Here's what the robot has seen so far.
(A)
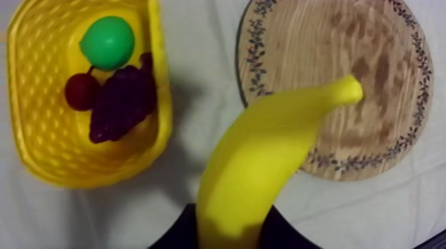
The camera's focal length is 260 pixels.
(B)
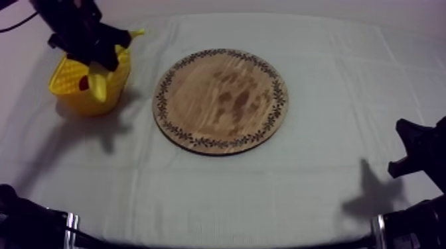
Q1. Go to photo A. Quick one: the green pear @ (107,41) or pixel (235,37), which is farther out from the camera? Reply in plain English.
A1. Pixel (235,37).

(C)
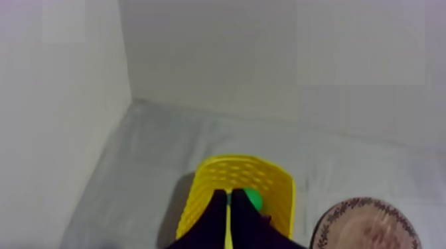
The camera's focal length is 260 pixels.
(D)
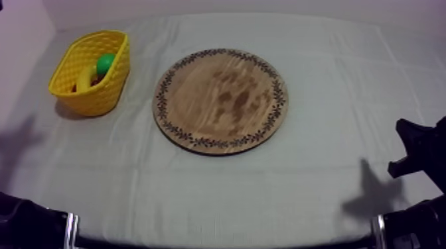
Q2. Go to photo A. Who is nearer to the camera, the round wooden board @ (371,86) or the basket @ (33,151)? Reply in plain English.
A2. Pretty sure it's the basket.

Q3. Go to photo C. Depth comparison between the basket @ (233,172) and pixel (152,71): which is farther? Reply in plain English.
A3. pixel (152,71)

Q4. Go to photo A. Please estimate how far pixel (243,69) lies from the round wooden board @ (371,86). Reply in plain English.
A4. Roughly 19 centimeters in a straight line.

